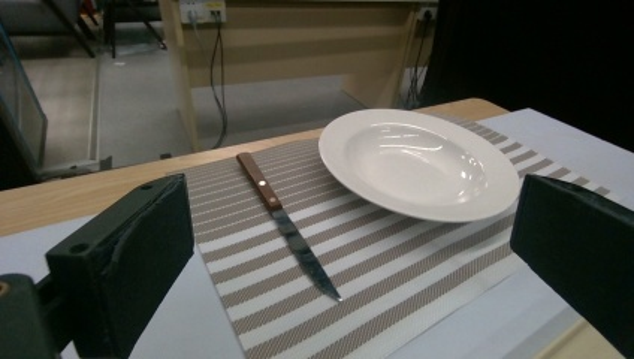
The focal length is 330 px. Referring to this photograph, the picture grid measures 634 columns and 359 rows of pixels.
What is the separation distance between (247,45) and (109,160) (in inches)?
32.58

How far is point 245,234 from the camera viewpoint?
0.944ft

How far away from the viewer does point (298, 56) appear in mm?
1556

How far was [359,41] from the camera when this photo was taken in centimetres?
165.9

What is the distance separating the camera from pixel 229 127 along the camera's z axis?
1830 mm

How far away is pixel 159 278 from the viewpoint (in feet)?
0.243

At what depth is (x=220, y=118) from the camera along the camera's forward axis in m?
1.848

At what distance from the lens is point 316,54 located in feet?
5.230

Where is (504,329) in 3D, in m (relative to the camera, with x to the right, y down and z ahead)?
(0.137, 0.110, 0.235)

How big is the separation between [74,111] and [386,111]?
6.755 ft

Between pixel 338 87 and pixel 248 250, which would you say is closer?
pixel 248 250

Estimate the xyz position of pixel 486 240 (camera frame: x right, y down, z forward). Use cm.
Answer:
(16.1, 5.7, 30.7)

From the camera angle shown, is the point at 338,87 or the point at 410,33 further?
the point at 338,87

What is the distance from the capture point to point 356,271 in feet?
0.870

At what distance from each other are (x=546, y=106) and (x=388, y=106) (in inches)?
40.32

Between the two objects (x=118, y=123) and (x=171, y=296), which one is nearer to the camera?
(x=171, y=296)

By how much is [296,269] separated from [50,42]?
11.594ft
